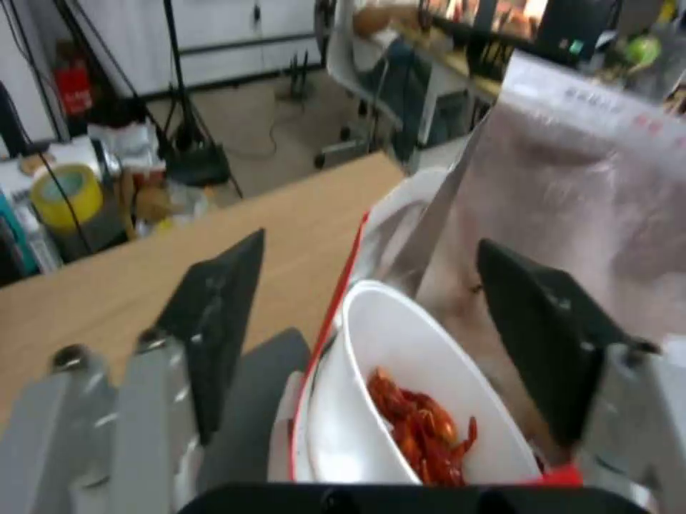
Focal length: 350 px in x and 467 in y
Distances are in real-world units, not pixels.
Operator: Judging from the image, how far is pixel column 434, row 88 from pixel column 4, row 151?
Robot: 1.47 m
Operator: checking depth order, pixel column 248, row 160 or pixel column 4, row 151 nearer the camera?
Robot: Pixel column 4, row 151
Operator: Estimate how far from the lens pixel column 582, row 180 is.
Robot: 0.30 m
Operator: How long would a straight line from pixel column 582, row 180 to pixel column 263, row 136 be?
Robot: 2.33 m
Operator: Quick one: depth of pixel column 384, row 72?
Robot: 1.73 m
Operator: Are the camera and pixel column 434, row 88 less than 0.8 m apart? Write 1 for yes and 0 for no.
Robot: 0
